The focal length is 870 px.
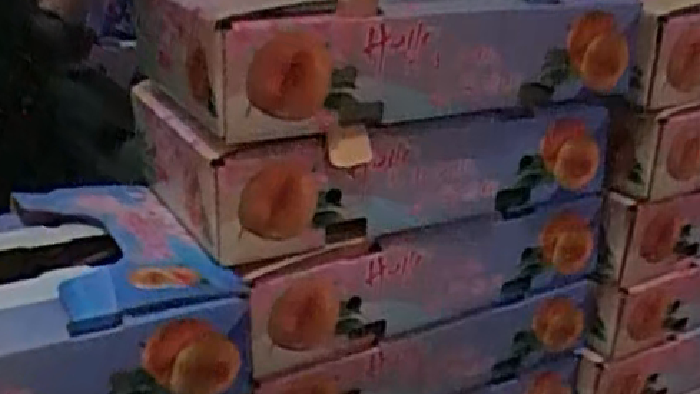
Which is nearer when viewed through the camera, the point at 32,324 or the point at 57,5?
the point at 32,324

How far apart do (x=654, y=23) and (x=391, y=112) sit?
299mm

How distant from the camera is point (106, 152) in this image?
118.3 centimetres

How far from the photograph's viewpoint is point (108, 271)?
2.215ft

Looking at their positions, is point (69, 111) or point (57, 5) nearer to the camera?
point (69, 111)

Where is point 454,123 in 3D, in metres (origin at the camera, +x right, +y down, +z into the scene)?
(0.091, -0.064, 0.758)

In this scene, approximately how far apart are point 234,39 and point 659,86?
0.45m

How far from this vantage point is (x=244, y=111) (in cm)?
66.5

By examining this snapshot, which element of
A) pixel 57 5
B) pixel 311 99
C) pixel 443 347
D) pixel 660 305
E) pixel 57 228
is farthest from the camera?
pixel 57 5

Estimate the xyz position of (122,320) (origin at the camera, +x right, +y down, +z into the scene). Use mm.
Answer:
(-161, 87, 623)

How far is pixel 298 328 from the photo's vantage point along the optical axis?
2.449ft

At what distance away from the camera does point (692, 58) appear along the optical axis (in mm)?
888

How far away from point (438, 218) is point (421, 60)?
6.48 inches

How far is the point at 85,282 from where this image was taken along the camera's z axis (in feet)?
2.16

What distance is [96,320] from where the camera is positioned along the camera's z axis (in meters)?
0.62

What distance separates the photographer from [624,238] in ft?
3.02

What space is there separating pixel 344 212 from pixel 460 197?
0.12 m

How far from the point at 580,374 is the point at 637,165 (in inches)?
9.52

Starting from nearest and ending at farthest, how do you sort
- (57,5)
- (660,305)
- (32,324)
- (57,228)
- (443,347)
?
1. (32,324)
2. (57,228)
3. (443,347)
4. (660,305)
5. (57,5)

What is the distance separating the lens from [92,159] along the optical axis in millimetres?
1198

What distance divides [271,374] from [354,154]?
20.4 cm

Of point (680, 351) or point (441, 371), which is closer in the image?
point (441, 371)

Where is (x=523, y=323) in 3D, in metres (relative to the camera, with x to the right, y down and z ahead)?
(0.176, 0.128, 0.882)
